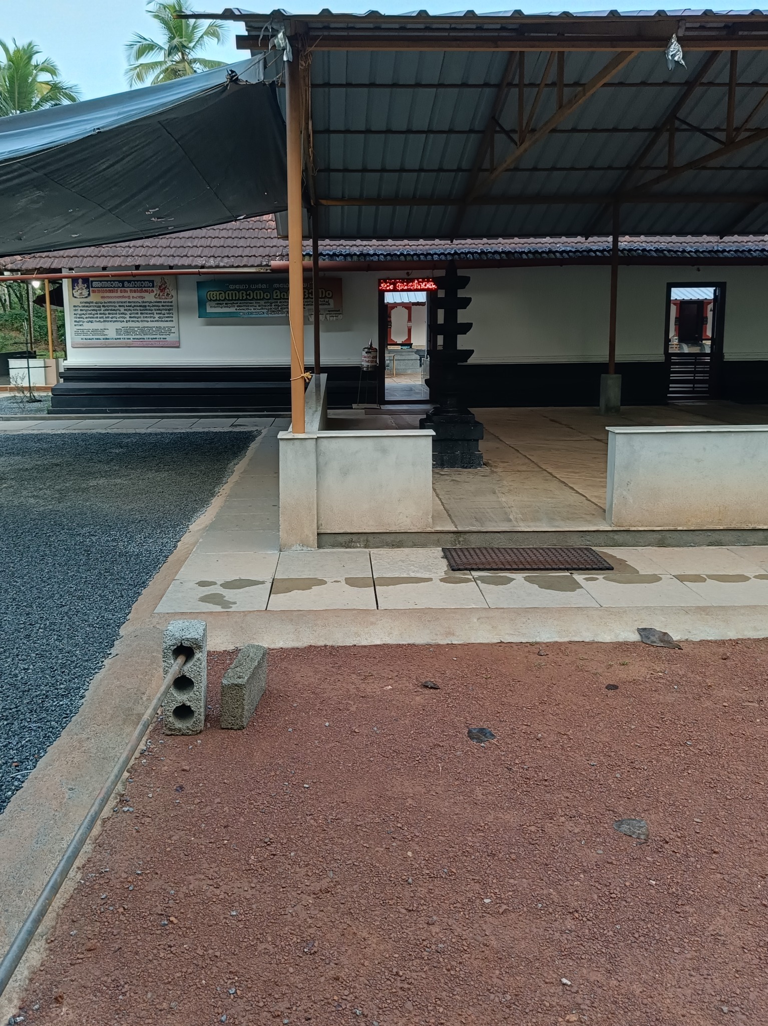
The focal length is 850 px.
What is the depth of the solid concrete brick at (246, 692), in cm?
390.4
